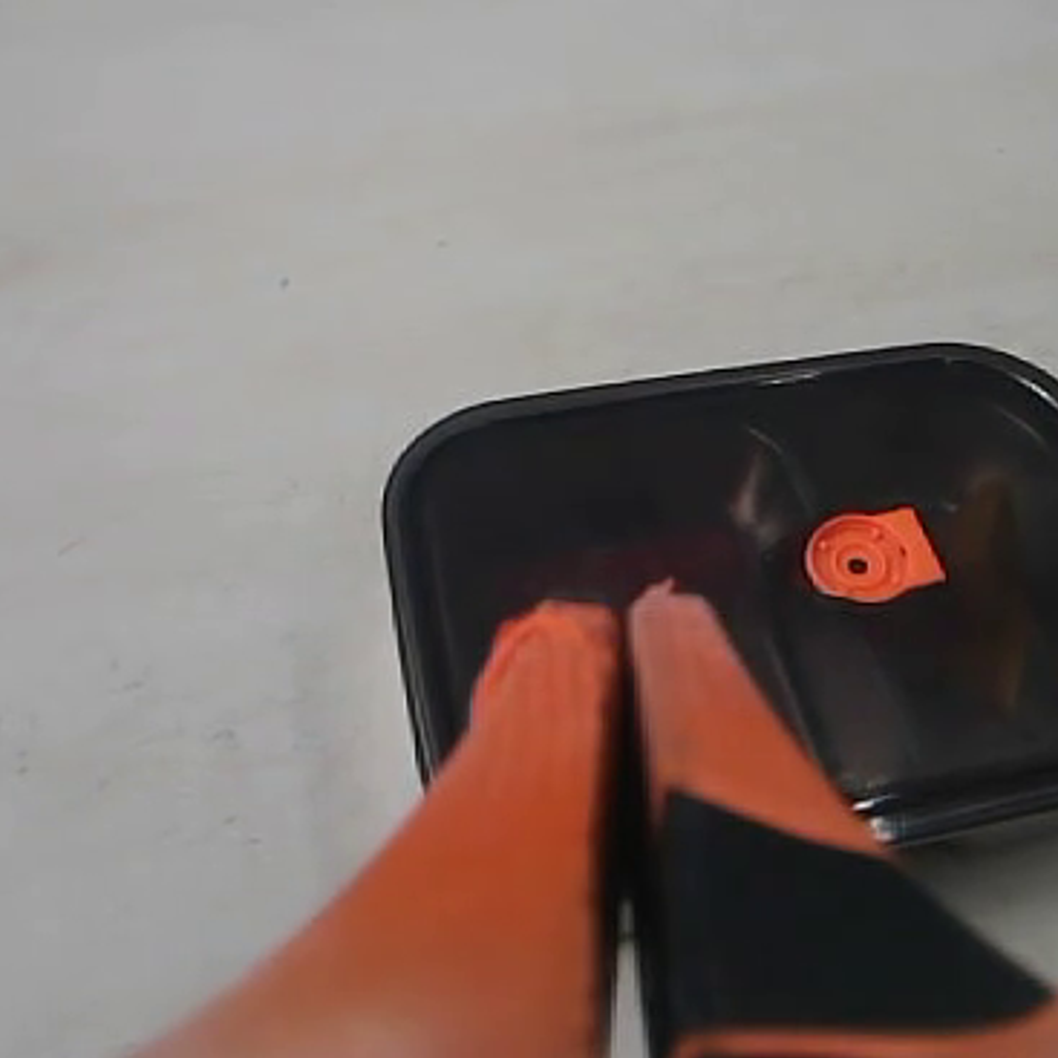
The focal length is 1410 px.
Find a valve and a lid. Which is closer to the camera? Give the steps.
Valve: pixel (872, 554), depth: about 40.8 cm
Lid: pixel (1045, 563), depth: about 44.9 cm
Comparison: 40.8 < 44.9
Closer to the camera: valve
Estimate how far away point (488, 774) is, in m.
0.09
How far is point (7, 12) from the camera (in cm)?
65.5
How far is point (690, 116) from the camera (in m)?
0.64
